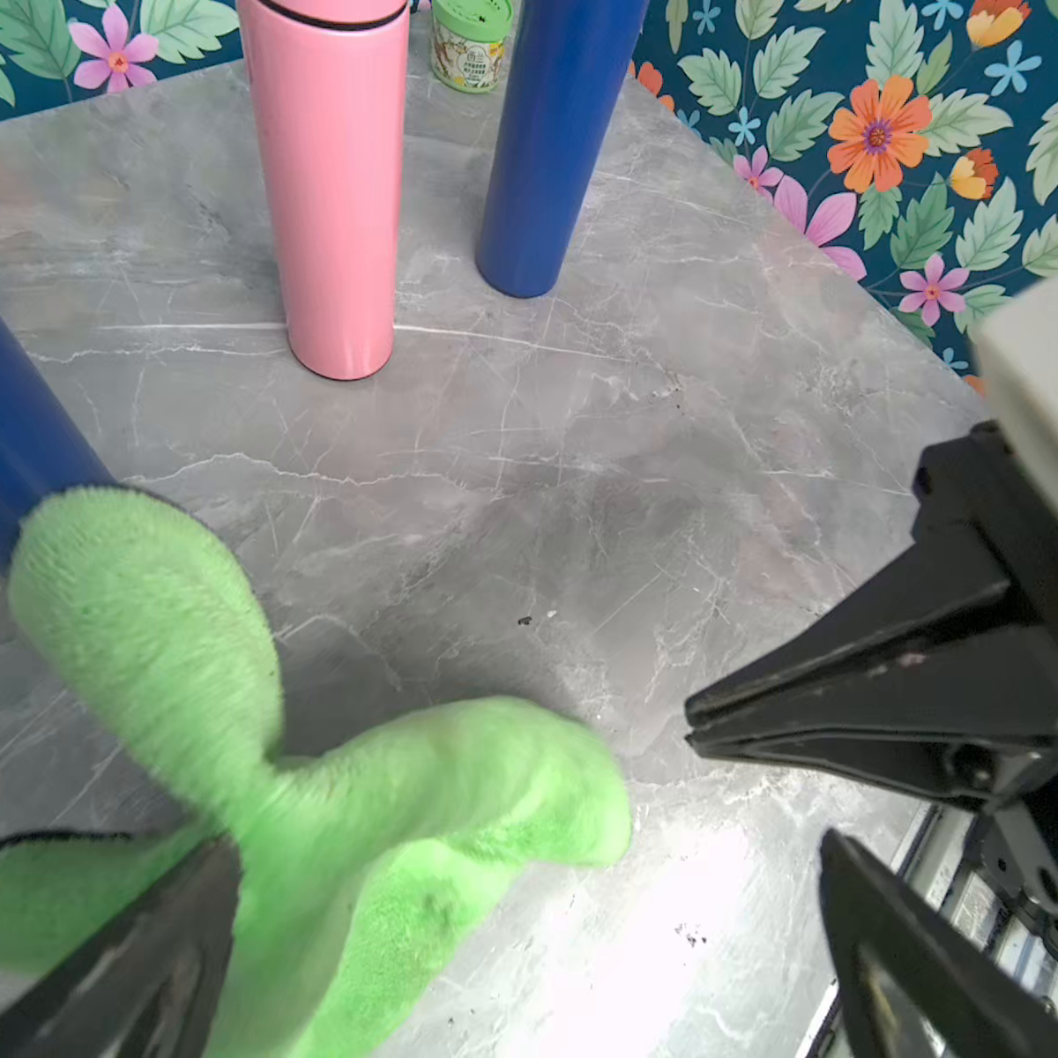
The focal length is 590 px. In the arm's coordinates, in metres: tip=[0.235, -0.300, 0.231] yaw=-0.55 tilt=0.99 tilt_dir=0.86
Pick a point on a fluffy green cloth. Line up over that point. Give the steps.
Fluffy green cloth: at (494, 773)
Going straight down, the gripper lands at: (446, 874)
Offset right in the picture ≈ 0.011 m
Offset up in the picture ≈ 0.028 m
Picture right, in the arm's axes = (cos(yaw), sin(yaw)) = (cos(-0.55), sin(-0.55)) = (0.853, -0.523)
Picture up, in the arm's axes = (-sin(yaw), cos(yaw)) = (0.523, 0.853)
Move = offset right × picture right + offset up × picture up = 0.011 × (0.853, -0.523) + 0.028 × (0.523, 0.853) = (0.024, 0.018) m
Target = tip + move = (0.235, -0.300) + (0.024, 0.018) = (0.259, -0.282) m
Length of the move = √(0.024² + 0.018²) = 0.030 m
Already lined up (within 0.02 m)? 0.030 ≥ 0.02, so no
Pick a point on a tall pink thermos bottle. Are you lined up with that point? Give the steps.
Tall pink thermos bottle: at (324, 49)
Going straight down, the gripper lands at: (446, 874)
Offset right in the picture ≈ -0.076 m
Offset up in the picture ≈ 0.249 m
Picture right, in the arm's axes = (cos(yaw), sin(yaw)) = (cos(-0.55), sin(-0.55)) = (0.853, -0.523)
Picture up, in the arm's axes = (-sin(yaw), cos(yaw)) = (0.523, 0.853)
Move = offset right × picture right + offset up × picture up = -0.076 × (0.853, -0.523) + 0.249 × (0.523, 0.853) = (0.065, 0.252) m
Target = tip + move = (0.235, -0.300) + (0.065, 0.252) = (0.300, -0.048) m
Length of the move = √(0.065² + 0.252²) = 0.260 m
Lined up (within 0.02 m)? 0.260 ≥ 0.02, so no
